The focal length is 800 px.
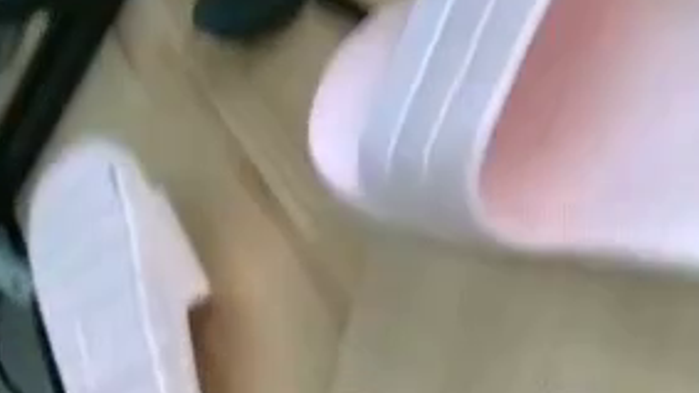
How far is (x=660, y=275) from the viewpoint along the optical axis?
0.25m

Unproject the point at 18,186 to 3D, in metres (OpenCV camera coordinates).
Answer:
(-0.300, -0.007, 0.752)

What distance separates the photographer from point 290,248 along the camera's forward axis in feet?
1.49

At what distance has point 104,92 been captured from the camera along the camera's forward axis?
67.8cm

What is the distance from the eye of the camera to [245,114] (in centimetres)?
52.4

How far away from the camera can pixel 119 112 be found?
0.65m

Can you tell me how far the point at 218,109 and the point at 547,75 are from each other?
0.32m

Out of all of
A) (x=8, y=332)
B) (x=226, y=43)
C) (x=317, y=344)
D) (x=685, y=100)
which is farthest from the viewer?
(x=8, y=332)

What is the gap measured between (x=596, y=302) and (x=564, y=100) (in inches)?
2.65

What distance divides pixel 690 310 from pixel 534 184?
6.2 centimetres

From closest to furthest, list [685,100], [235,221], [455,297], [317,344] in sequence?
[685,100]
[455,297]
[317,344]
[235,221]

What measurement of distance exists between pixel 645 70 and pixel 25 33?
0.66m

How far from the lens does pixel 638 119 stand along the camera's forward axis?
0.24 meters

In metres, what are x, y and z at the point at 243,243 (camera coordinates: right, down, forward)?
(-0.063, 0.029, 0.489)

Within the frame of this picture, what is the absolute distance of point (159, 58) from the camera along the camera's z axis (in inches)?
24.65

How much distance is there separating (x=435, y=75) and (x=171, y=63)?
1.285ft

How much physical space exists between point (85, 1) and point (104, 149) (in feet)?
0.81

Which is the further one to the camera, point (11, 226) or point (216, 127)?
point (11, 226)

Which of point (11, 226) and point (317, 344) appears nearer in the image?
point (317, 344)

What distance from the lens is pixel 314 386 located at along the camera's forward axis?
41.0 centimetres

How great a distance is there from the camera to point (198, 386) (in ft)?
1.57

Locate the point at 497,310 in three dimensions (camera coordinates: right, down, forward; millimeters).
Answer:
(54, 42, 288)
